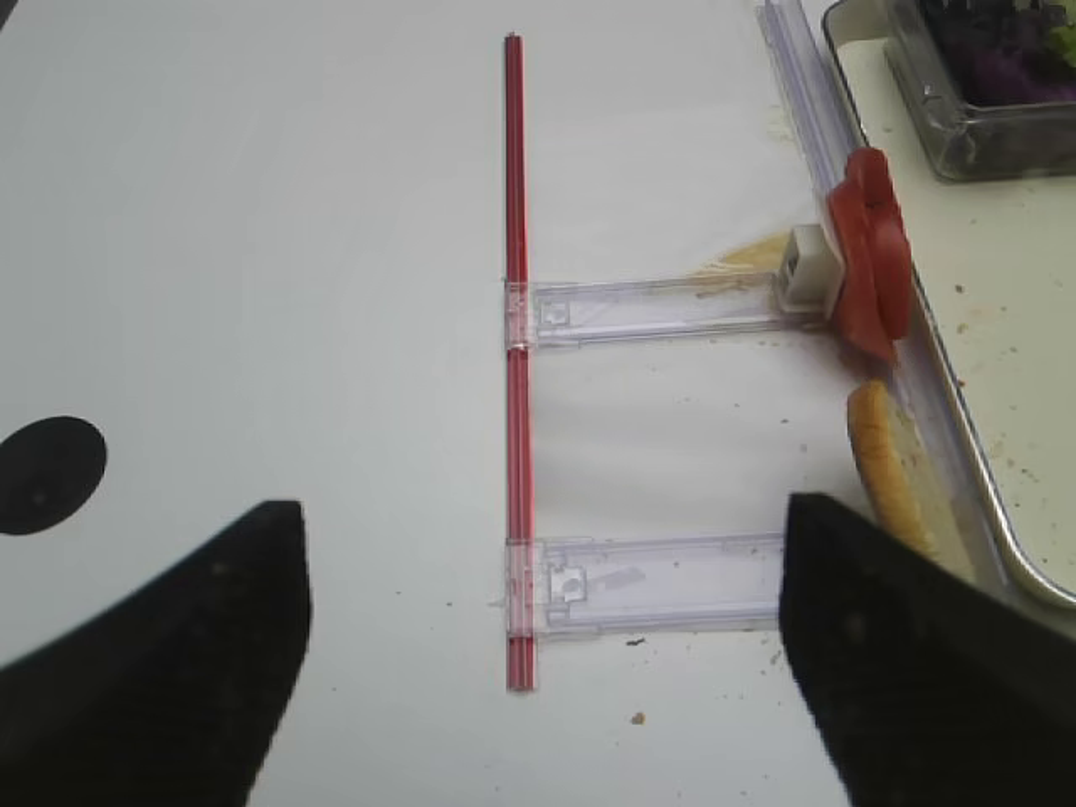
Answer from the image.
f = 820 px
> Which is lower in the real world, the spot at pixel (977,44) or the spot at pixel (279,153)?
the spot at pixel (279,153)
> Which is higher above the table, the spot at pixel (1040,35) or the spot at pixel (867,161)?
the spot at pixel (867,161)
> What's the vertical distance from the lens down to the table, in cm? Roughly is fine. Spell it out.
thirty-three centimetres
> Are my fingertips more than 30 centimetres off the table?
nope
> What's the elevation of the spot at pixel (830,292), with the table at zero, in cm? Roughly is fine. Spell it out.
three centimetres
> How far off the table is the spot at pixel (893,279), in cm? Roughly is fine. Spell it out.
five centimetres
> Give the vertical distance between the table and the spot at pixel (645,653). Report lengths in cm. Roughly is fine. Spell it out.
zero centimetres
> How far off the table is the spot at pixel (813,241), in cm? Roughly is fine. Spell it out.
five centimetres
